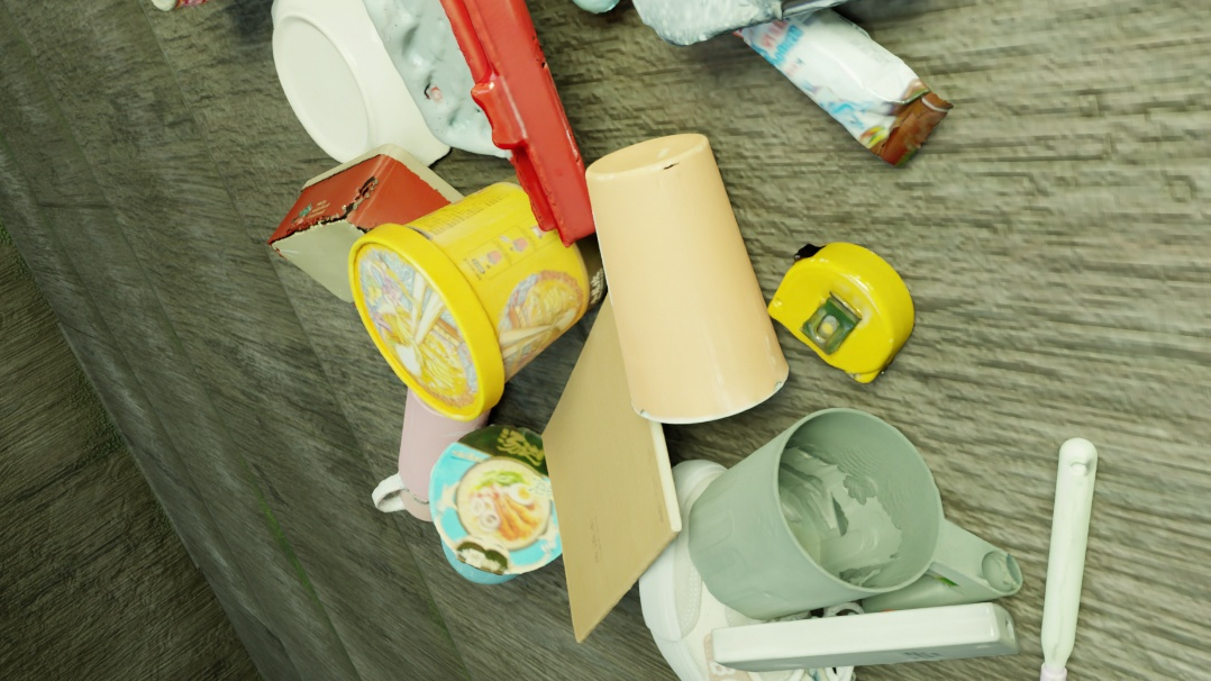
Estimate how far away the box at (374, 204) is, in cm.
71.1
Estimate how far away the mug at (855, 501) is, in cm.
50.2
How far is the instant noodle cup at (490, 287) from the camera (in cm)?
59.3
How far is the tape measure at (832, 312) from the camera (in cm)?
45.1
